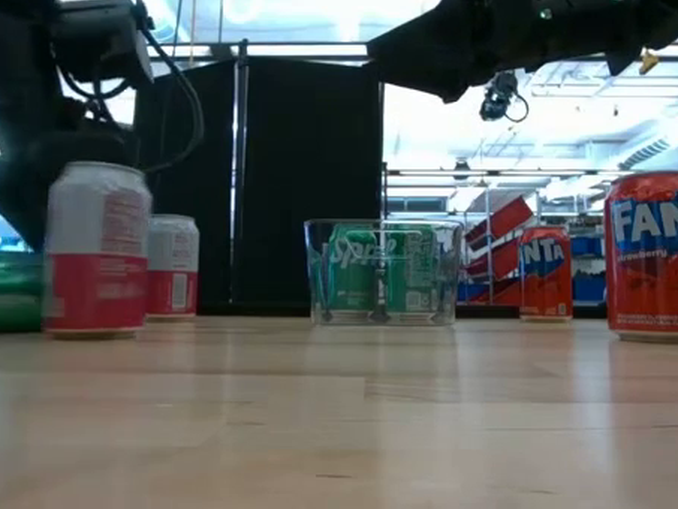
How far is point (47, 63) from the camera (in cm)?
40.6
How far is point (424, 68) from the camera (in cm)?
42.1
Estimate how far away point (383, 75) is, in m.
0.41
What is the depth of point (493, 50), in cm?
32.4
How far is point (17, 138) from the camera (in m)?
0.39
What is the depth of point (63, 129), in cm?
41.2
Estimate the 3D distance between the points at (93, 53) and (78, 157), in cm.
10.5
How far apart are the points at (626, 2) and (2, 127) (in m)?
0.50
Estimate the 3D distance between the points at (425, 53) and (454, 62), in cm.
2.2
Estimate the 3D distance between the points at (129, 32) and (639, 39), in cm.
40.7
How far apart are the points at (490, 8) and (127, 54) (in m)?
0.29
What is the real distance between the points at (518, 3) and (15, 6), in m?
0.40
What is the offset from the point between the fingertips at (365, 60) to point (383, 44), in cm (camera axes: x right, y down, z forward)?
1.3, -0.2, -2.8
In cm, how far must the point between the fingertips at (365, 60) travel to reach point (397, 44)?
3.8
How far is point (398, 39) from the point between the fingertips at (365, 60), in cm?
4.0
